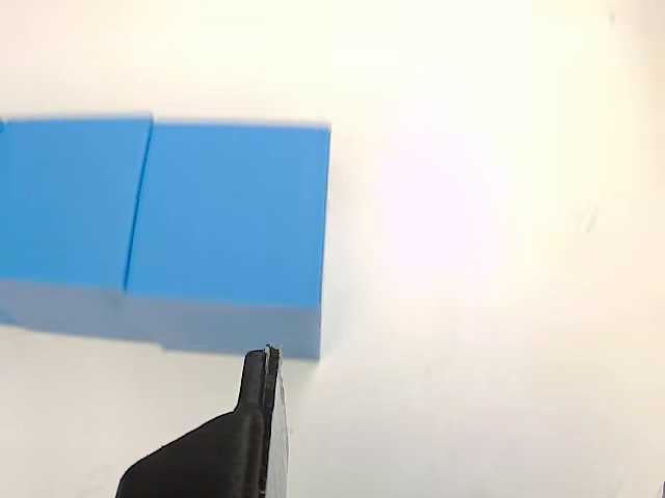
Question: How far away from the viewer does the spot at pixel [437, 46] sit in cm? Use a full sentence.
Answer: The range from the camera to the spot at pixel [437, 46] is 26.0 cm.

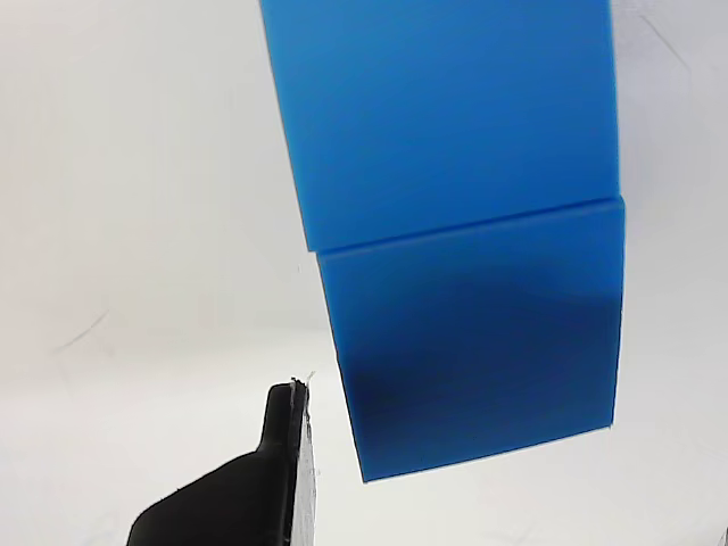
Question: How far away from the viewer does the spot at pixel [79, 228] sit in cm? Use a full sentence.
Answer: The range from the camera to the spot at pixel [79, 228] is 17.7 cm.

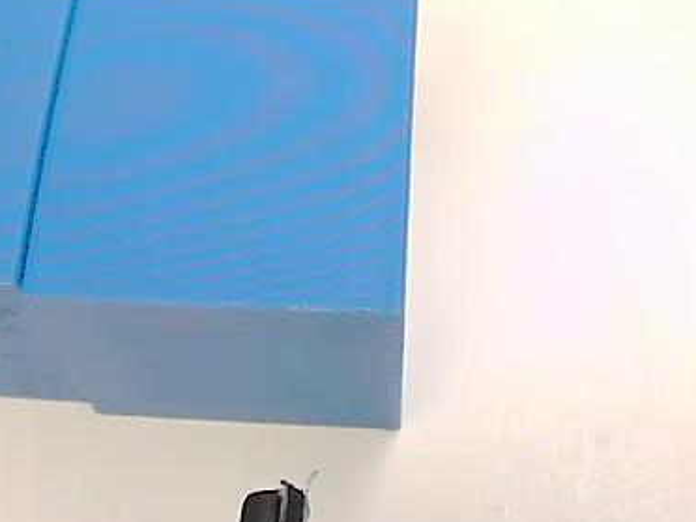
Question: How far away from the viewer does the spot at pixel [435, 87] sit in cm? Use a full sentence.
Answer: The range from the camera to the spot at pixel [435, 87] is 23.1 cm.

